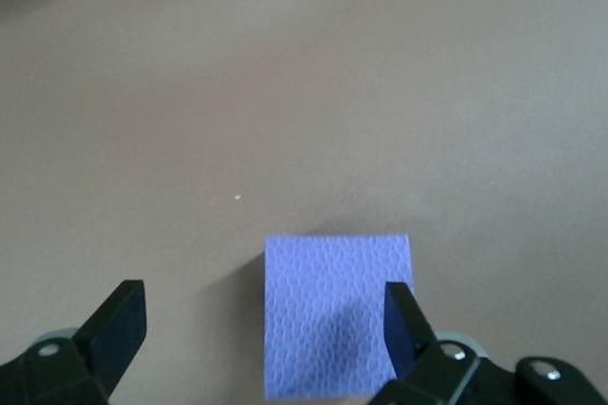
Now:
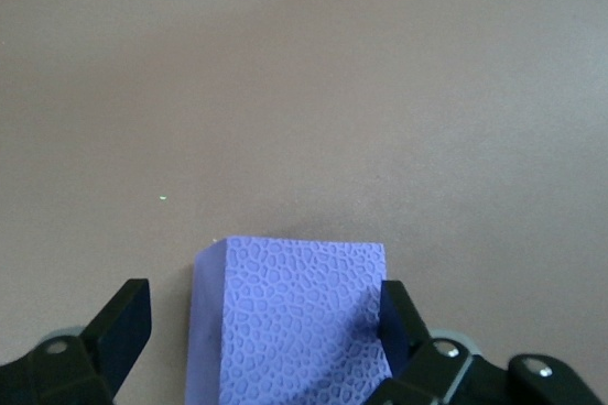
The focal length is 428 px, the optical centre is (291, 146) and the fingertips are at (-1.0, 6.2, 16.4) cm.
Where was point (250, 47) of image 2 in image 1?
[304, 58]
